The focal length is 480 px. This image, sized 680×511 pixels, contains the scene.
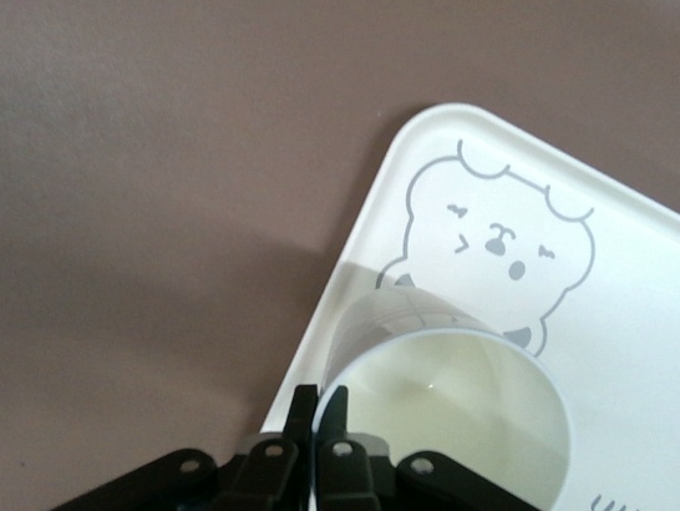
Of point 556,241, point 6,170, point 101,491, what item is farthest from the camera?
point 556,241

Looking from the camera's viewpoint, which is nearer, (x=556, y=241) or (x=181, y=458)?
(x=181, y=458)

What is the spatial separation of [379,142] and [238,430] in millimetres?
152

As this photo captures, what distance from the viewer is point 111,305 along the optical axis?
219 mm

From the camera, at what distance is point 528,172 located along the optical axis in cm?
22.8

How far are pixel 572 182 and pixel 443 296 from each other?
8.3 centimetres

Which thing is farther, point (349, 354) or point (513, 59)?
point (513, 59)

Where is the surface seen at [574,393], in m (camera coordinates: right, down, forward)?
(0.122, 0.072, 0.248)

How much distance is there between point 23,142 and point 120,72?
0.167 feet

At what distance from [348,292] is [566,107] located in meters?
0.139

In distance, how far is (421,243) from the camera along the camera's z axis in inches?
8.95

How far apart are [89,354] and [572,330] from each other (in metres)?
0.233

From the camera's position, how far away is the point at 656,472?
0.260 m

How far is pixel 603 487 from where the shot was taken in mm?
258

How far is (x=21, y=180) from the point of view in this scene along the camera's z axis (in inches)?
8.23

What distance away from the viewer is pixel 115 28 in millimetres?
205

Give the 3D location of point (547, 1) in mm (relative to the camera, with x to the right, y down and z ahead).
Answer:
(98, -120, 224)

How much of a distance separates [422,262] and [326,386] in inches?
4.22

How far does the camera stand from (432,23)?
21.9cm

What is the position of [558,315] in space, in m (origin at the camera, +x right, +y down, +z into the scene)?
(0.110, 0.030, 0.241)

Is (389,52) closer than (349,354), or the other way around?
(349,354)

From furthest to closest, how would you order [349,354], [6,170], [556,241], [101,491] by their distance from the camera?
[556,241], [6,170], [349,354], [101,491]

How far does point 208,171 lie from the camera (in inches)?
8.53
